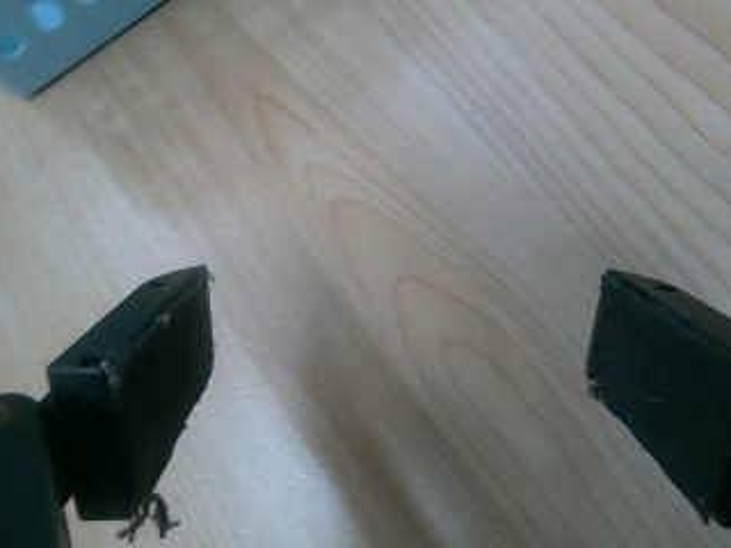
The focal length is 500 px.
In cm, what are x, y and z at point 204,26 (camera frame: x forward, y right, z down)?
(16.7, -5.5, -8.5)

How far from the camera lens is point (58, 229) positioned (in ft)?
0.51

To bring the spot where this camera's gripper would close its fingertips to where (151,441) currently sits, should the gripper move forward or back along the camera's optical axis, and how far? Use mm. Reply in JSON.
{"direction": "back", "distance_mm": 42}

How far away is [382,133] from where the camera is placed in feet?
0.49

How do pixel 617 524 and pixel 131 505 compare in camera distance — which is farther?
pixel 617 524

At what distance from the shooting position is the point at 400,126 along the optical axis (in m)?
0.15

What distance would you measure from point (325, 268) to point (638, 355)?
0.274 ft

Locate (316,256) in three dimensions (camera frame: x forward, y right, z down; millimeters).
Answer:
(144, -14, -5)

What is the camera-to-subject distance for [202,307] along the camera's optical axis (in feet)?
0.30

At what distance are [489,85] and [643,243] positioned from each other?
6.3 cm

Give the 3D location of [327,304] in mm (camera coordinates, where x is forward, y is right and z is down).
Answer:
(140, -11, 9)

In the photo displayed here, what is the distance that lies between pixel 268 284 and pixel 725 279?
12.2cm

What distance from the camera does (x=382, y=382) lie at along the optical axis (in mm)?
134

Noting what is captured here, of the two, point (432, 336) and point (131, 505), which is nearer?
point (131, 505)

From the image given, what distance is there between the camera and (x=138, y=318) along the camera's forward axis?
7.2 cm

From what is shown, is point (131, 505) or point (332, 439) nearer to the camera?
point (131, 505)

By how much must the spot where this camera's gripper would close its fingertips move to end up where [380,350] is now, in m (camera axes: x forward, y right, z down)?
(0.023, -0.002, 0.014)

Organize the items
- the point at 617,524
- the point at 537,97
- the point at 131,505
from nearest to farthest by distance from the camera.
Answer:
1. the point at 131,505
2. the point at 617,524
3. the point at 537,97

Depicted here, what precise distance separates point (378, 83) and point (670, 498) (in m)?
0.14

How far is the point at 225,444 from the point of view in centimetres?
13.5

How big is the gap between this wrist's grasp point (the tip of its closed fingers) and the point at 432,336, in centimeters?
2.8

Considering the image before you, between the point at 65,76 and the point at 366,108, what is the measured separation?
108 mm

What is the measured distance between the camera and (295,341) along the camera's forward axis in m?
0.14

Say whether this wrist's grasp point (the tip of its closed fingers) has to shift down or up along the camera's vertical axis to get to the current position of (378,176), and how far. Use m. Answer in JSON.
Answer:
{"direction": "up", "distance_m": 0.035}

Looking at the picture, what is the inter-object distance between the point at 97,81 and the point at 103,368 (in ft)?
0.48

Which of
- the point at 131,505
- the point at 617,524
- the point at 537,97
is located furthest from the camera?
the point at 537,97

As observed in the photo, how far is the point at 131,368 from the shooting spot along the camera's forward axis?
6.5 cm
